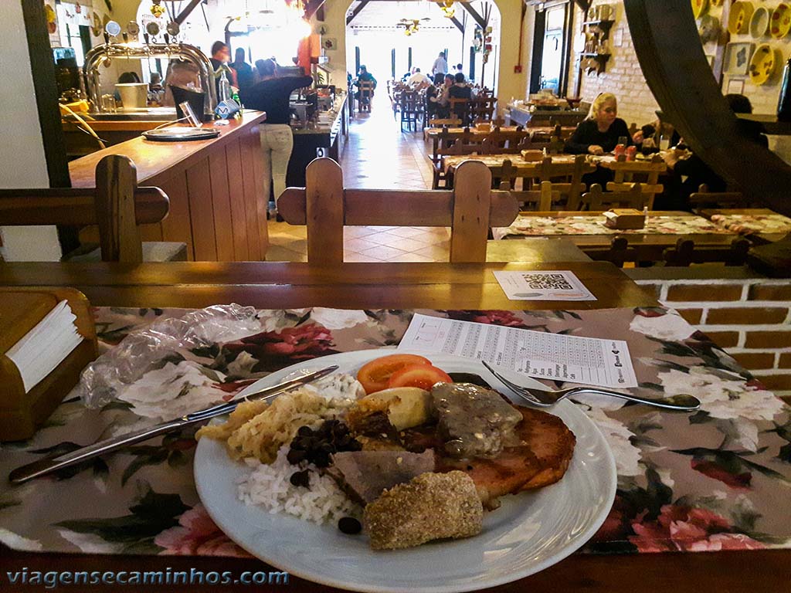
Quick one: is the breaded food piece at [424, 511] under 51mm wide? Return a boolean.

True

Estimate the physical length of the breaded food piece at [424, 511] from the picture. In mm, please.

63mm

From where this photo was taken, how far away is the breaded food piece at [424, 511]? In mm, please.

482mm

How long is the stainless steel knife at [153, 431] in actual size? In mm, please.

210mm

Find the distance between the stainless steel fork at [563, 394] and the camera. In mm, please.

607mm

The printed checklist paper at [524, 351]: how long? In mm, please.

177mm

